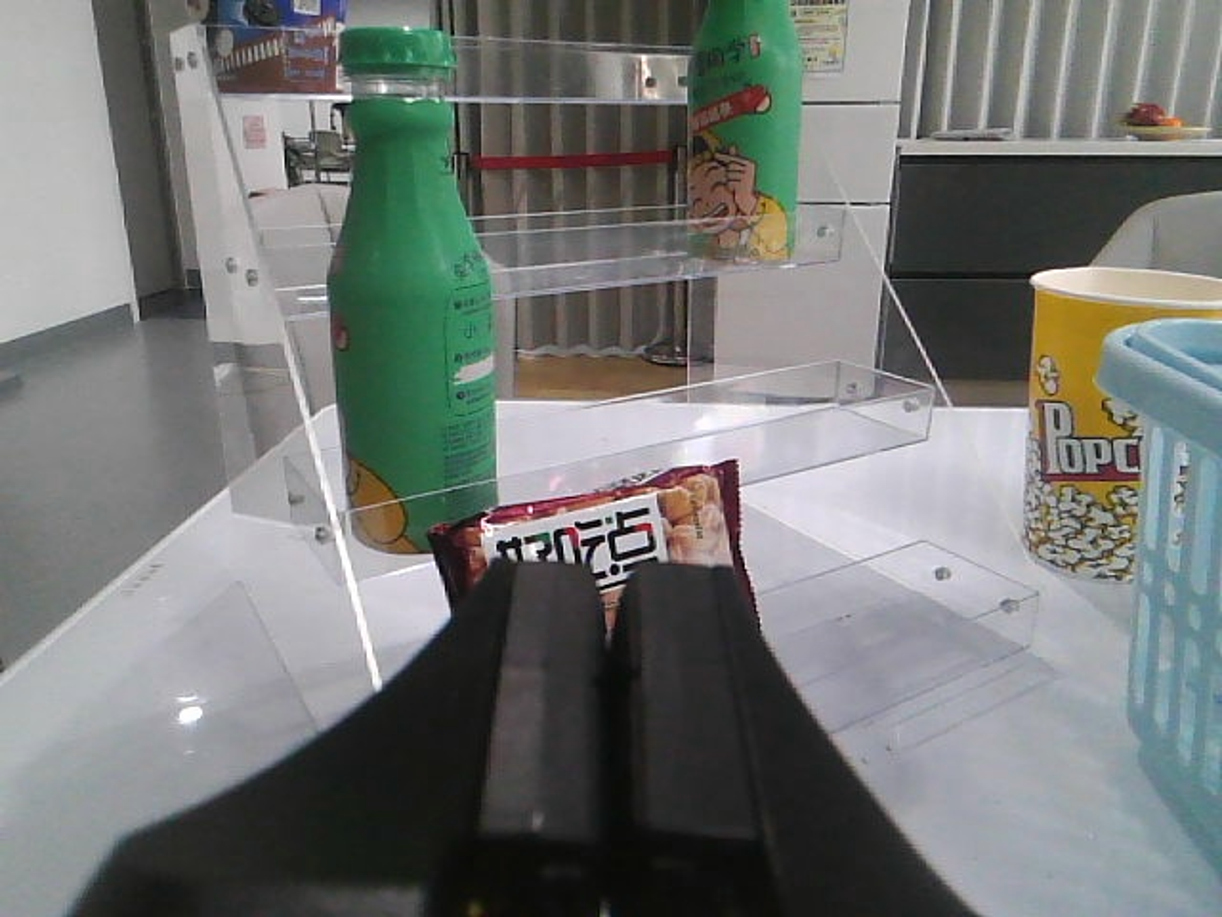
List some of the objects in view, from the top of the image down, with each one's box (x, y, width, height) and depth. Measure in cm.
green bottle: [687, 0, 115, 260]; 50.1 cm
blue box: [206, 0, 142, 94]; 44.0 cm
green bottle: [328, 27, 168, 525]; 35.6 cm
clear acrylic shelf: [204, 27, 485, 78]; 44.1 cm
yellow popcorn bucket: [1023, 267, 199, 316]; 55.3 cm
light blue plastic basket: [1096, 319, 126, 550]; 33.5 cm
clear acrylic shelf: [284, 453, 766, 298]; 51.2 cm
brown snack bag: [430, 460, 320, 169]; 39.8 cm

